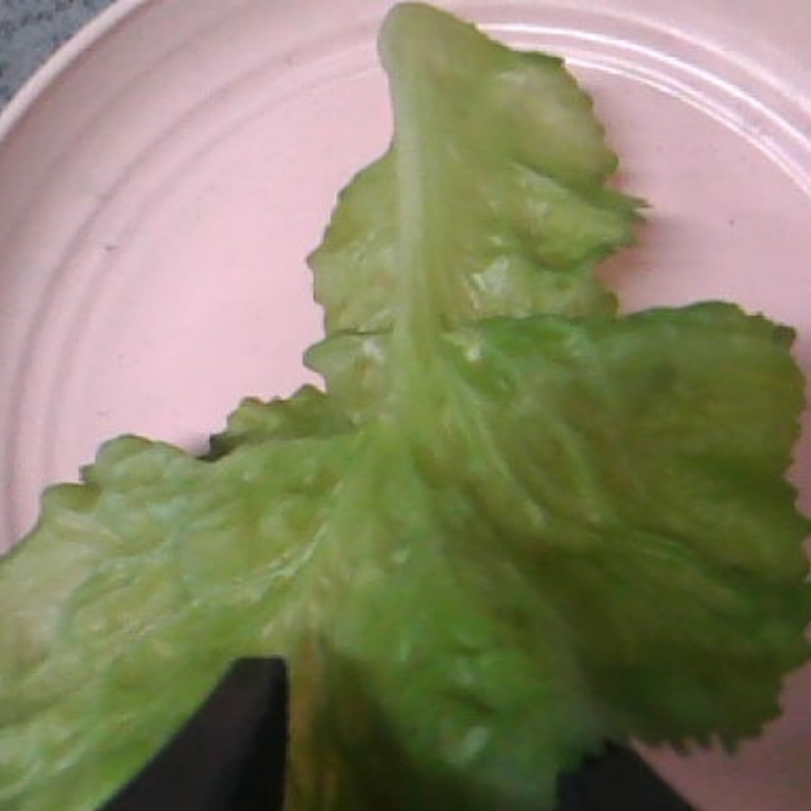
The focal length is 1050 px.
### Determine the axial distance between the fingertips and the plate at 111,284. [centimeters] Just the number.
10.1

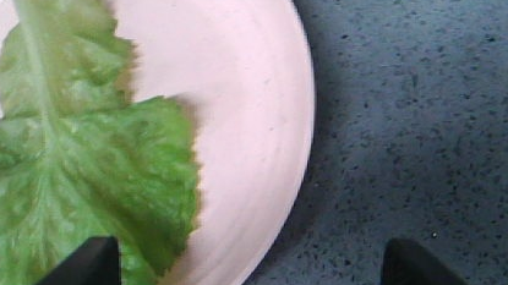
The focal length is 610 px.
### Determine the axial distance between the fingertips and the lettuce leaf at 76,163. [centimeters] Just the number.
12.3

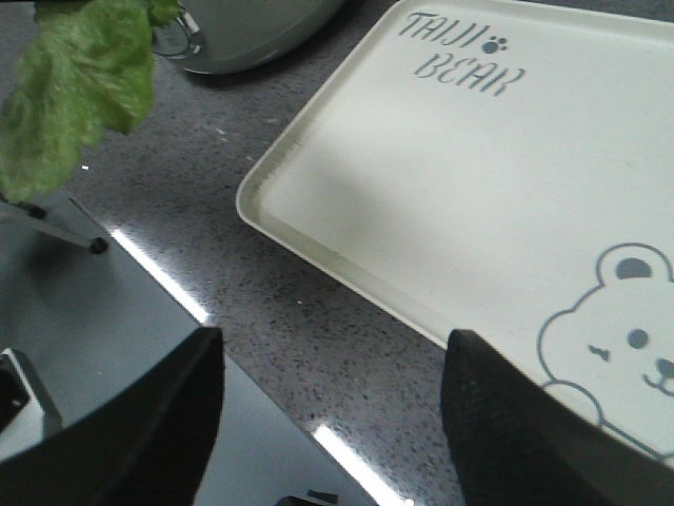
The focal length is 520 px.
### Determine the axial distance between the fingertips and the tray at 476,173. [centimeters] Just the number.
24.6

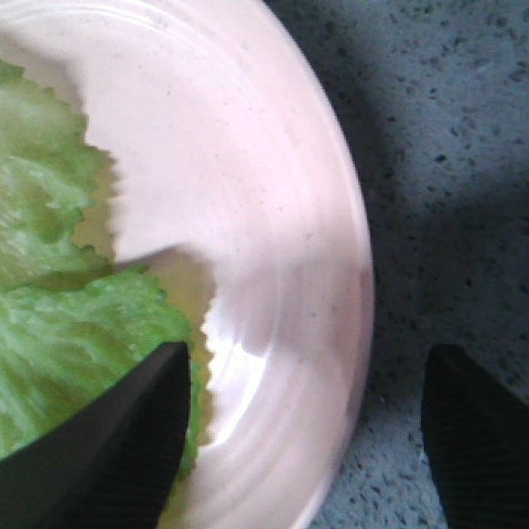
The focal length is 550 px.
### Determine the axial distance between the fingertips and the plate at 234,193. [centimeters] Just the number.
4.7

